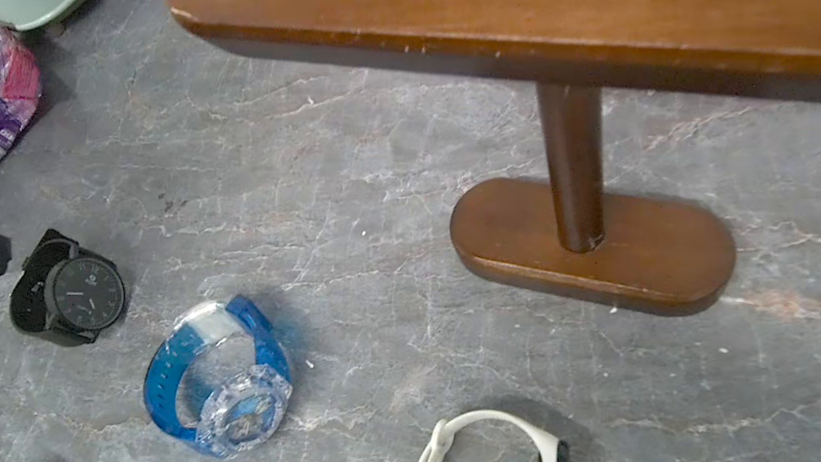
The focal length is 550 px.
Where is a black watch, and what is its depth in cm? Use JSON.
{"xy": [70, 294], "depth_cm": 32.1}
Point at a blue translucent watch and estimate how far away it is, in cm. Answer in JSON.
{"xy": [244, 403], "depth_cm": 24.3}
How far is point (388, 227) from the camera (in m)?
0.30
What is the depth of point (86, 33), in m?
0.45
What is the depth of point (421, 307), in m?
0.27
